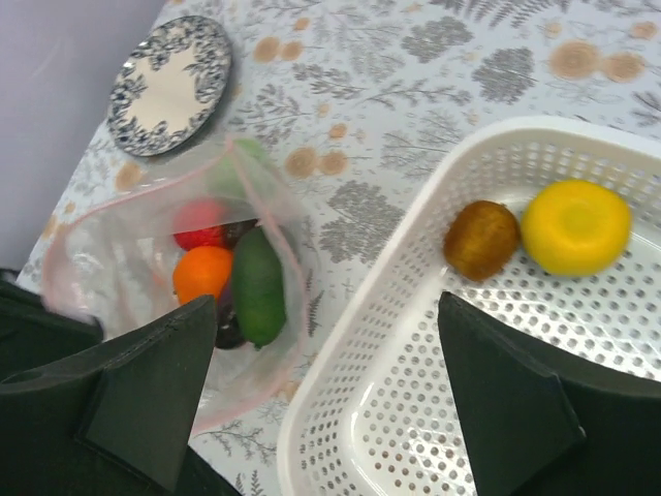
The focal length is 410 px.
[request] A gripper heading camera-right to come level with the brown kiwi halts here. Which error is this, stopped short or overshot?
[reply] stopped short
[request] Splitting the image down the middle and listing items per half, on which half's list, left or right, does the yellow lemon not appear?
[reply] left
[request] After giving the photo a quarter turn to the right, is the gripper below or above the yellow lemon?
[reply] above
